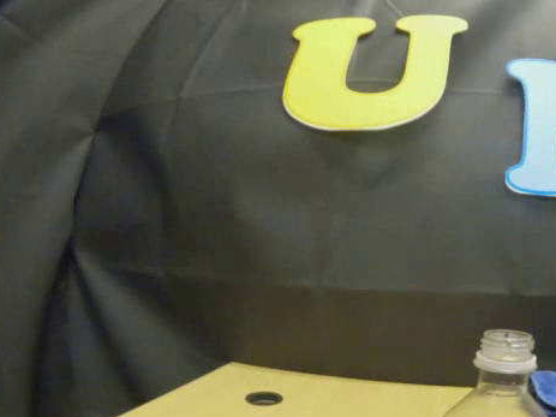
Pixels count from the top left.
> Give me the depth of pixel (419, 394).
50.7 centimeters
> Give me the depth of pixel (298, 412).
47.8 centimeters
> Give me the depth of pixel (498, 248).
53.1 centimeters
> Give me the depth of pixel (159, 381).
74.4 centimeters
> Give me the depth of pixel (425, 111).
62.4 centimeters
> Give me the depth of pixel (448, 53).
64.3 centimeters
